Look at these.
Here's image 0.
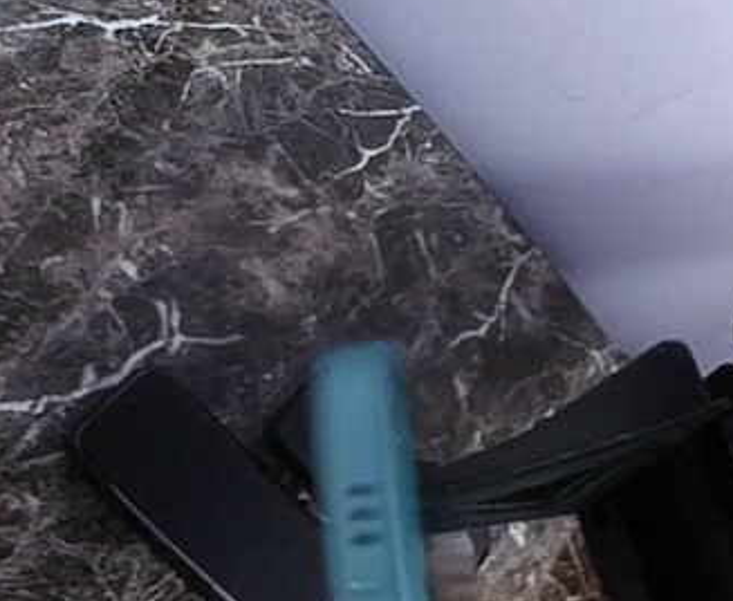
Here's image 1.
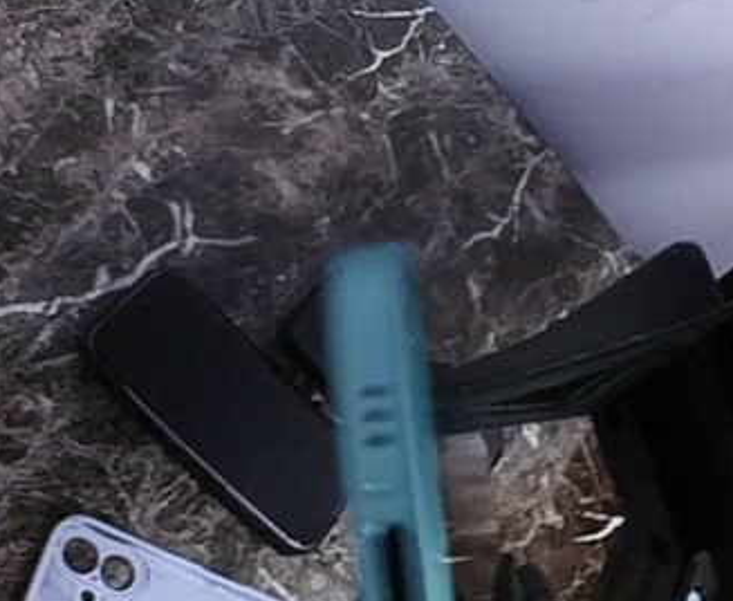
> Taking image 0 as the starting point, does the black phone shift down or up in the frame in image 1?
Up.
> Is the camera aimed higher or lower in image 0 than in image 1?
Higher.
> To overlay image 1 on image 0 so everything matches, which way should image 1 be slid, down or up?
Down.
